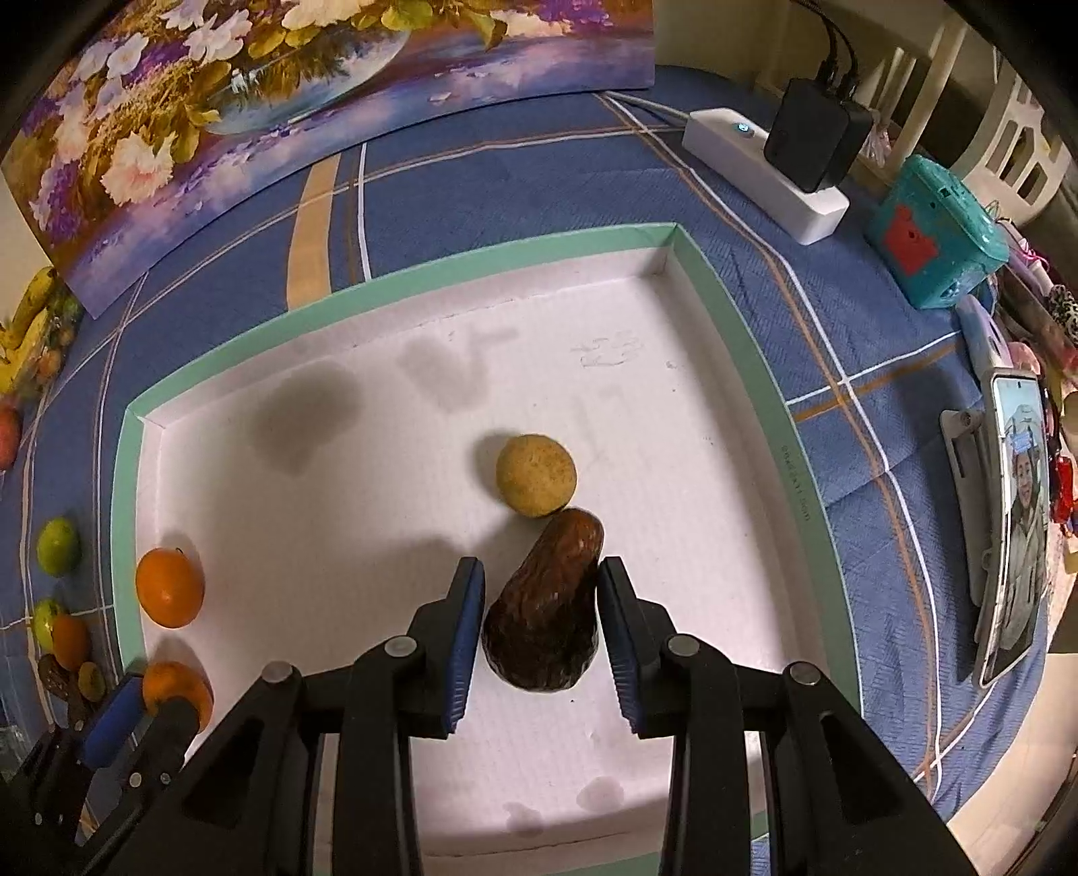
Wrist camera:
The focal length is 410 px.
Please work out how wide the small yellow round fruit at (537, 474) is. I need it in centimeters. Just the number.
2.5
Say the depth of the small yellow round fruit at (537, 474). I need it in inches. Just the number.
4.9
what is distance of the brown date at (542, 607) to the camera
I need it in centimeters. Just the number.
10.2
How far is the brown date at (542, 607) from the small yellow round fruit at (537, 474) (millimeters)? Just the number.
40
